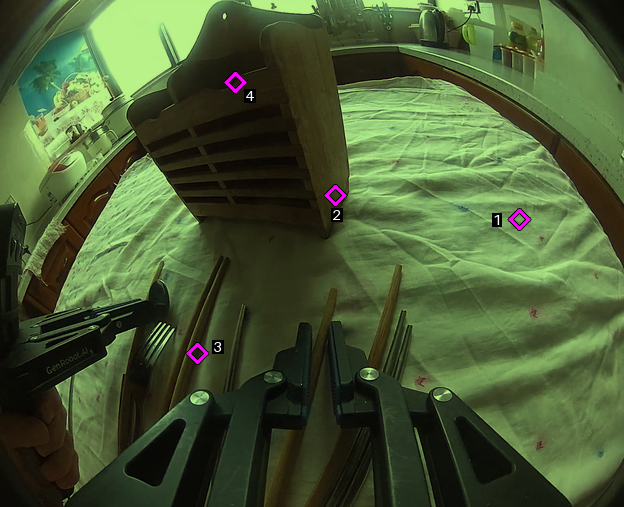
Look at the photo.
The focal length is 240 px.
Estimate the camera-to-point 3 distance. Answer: 5.3 inches.
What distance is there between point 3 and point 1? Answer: 9.9 inches.
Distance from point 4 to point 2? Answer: 4.0 inches.
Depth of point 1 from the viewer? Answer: 5.3 inches.
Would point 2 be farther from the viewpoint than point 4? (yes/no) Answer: Yes.
